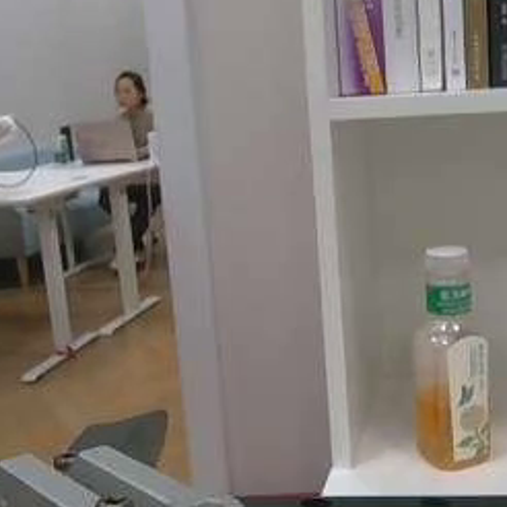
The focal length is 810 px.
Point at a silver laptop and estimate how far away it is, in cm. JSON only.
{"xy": [99, 141], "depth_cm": 445.1}
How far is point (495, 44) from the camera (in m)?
0.707
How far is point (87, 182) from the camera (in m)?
3.568
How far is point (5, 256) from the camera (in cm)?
446.0
